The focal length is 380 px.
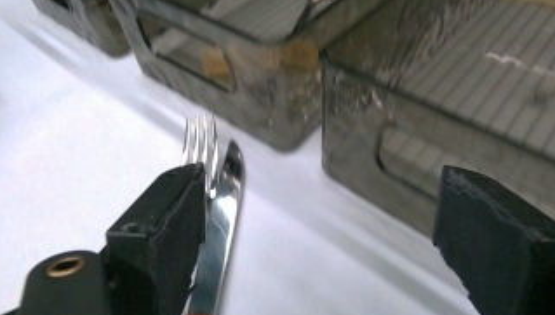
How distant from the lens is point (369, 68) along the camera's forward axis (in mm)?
203

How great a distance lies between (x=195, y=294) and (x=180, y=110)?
133 mm

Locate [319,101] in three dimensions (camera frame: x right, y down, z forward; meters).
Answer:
(0.024, -0.032, 0.220)

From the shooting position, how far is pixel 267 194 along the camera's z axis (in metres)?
0.21

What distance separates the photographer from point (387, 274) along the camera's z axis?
0.564ft

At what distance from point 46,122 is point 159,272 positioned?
24.8cm

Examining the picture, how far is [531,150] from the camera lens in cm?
11.4

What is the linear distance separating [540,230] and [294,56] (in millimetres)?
132

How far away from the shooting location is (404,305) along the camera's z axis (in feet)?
0.53

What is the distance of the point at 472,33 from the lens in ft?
0.92

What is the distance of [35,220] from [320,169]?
0.16 meters

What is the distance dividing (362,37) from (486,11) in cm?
18.5

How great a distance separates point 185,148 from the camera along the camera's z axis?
9.12 inches

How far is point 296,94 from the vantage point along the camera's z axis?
0.650ft

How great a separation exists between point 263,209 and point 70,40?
25.6 cm

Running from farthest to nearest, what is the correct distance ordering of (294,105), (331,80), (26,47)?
(26,47) → (294,105) → (331,80)

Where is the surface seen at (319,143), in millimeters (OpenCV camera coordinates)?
(25, -8, 226)

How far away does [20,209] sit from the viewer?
0.22 m

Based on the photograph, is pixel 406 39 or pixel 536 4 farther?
pixel 536 4

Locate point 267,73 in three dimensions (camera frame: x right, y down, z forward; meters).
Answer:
(-0.005, -0.040, 0.183)

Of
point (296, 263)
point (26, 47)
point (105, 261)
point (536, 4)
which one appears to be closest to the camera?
point (105, 261)

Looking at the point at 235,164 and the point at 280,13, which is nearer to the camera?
the point at 235,164

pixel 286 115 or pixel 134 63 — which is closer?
pixel 286 115
